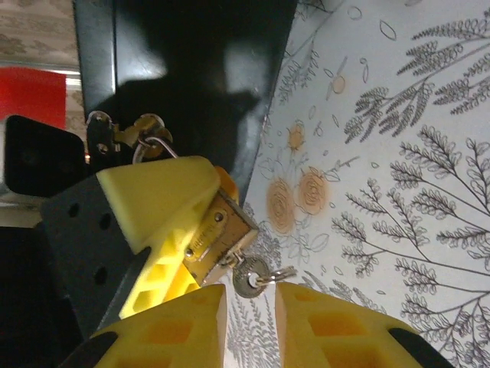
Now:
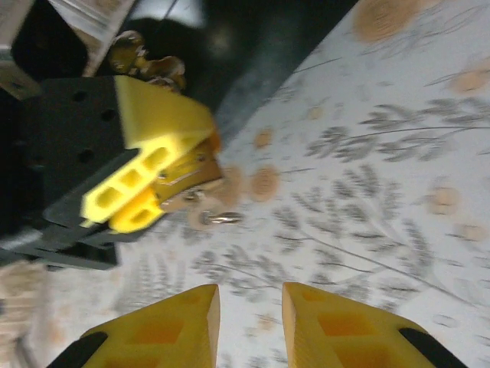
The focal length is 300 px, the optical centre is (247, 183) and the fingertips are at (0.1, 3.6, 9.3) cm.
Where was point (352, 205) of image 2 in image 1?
[424, 193]
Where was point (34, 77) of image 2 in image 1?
[38, 195]
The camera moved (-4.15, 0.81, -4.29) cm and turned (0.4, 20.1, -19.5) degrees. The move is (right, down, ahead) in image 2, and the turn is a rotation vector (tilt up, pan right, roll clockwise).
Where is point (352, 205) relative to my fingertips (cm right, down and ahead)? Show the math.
Same point in image 1: (424, 193)
Lens distortion: small
With the camera's turn undone = (424, 193) rotated by (-0.4, -20.1, 19.5) degrees = (292, 229)
Parallax in x = 292 − 352 = -60 px
Pixels from centre = 292 − 247 = 45 px
Depth = (focal length × move right − pixels from centre × move ahead) ÷ parallax = (300 × (-4.15) − 45 × (-4.29)) ÷ (-60) = (-1245 − (-193.05)) ÷ (-60) = -1051.95 ÷ (-60) = 17.5 cm
Right of the camera = (x − centre x) × depth ÷ focal length = (352 − 247) × 17.5 ÷ 300 = 6.1 cm
Down from the camera = (y − centre y) × depth ÷ focal length = (205 − 183) × 17.5 ÷ 300 = 1.3 cm
Offset = (right, down, depth) − fingertips = (6.1, 1.3, 17.5) − (0.1, 3.6, 9.3) = (6.0, -2.3, 8.2) cm
Between the fingers? no
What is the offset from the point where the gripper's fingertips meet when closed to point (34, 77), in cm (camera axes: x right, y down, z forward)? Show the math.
Same point in image 1: (38, 195)
Lens distortion: small
With the camera's turn undone = (38, 195) rotated by (-0.4, -20.1, 19.5) degrees = (-165, 79)
Parallax in x = -165 − 34 = -199 px
Pixels from centre = -165 − 247 = -412 px
Depth = (focal length × move right − pixels from centre × move ahead) ÷ parallax = (300 × (-4.15) − (-412) × (-4.29)) ÷ (-199) = (-1245 − 1767.48) ÷ (-199) = -3012.48 ÷ (-199) = 15.1 cm
Right of the camera ≈ -10.9 cm
Down from the camera ≈ -5.4 cm
Offset = (right, down, depth) − fingertips = (-10.9, -5.4, 15.1) − (0.1, 3.6, 9.3) = (-11.0, -9.0, 5.8) cm
Between the fingers? no
